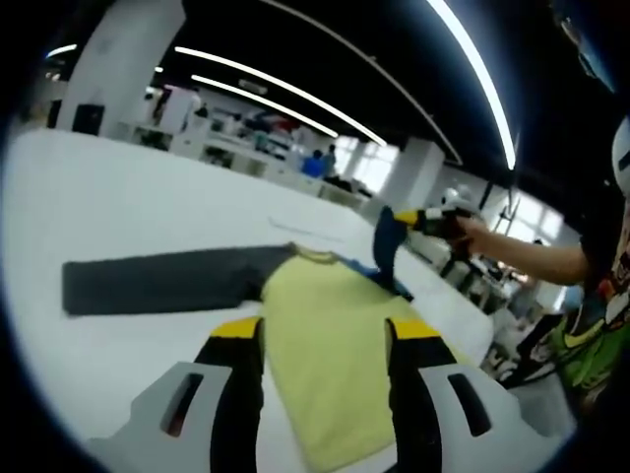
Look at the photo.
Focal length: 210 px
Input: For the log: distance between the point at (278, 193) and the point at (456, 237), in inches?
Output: 30.9 in.
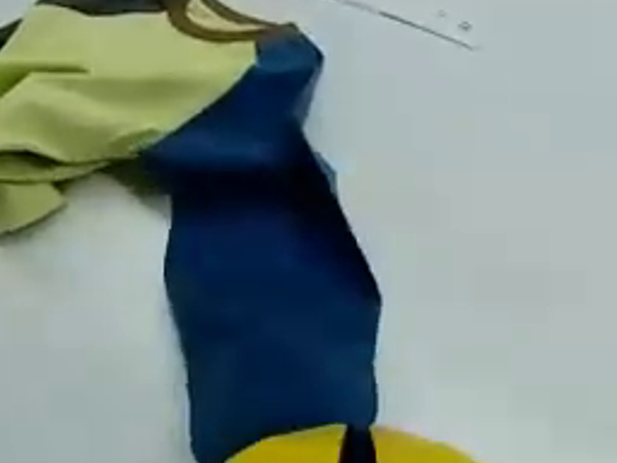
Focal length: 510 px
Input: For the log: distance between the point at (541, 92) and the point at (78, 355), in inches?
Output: 15.2 in.
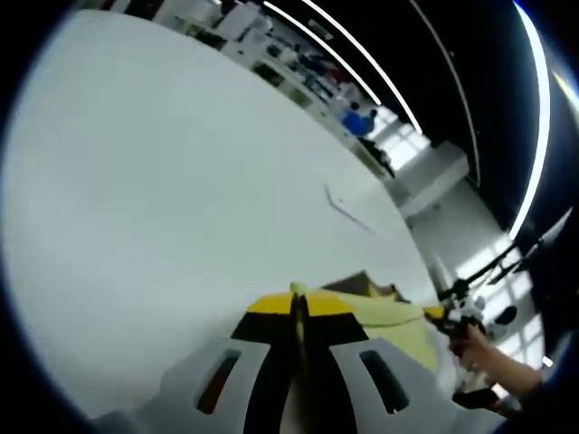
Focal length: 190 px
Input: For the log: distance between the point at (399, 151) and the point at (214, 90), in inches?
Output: 212.5 in.
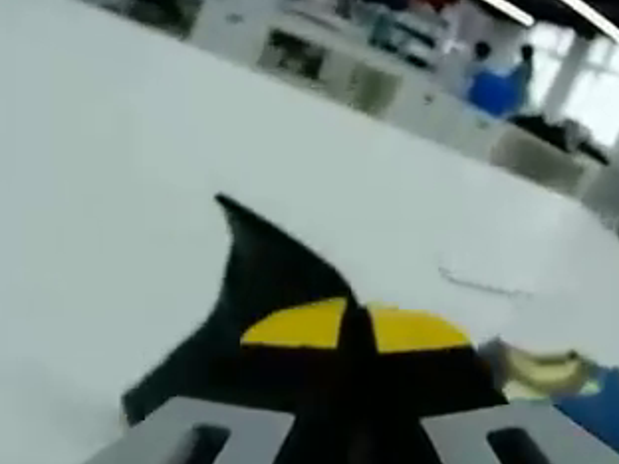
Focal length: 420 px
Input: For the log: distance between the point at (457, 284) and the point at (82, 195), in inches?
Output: 15.4 in.
